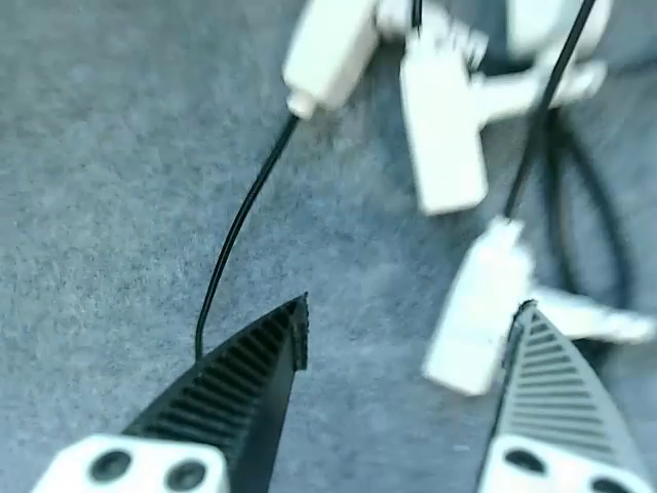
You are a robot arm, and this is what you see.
Question: Which is closer: the surface at (352, 338), the loose plug located at (476, 319)?
Answer: the loose plug located at (476, 319)

Question: In terms of depth, which comes first from the camera: the surface at (71, 70) or the surface at (347, 72)?
Answer: the surface at (347, 72)

Question: Q: distance between the surface at (352, 338) and the surface at (648, 233)?
Answer: 121mm

Question: Less than 80mm from the camera: is that where the surface at (648, 233) is? Write 1 for yes and 0 for no.
Answer: 0

Question: From this vantage point, how far off is the surface at (306, 381)?
Answer: 220mm

